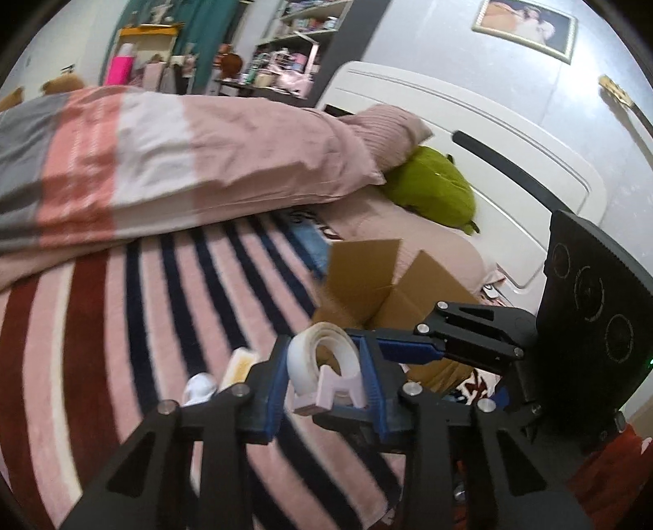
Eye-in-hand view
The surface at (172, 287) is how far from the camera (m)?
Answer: Depth: 0.34 m.
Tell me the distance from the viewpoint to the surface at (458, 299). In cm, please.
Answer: 30 cm from the camera.
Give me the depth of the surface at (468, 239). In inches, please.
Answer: Its depth is about 27 in.
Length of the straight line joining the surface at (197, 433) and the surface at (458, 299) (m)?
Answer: Straight line: 0.32 m.
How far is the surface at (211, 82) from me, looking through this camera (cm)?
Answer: 195 cm, roughly.
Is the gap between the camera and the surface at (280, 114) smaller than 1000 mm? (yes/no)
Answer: yes
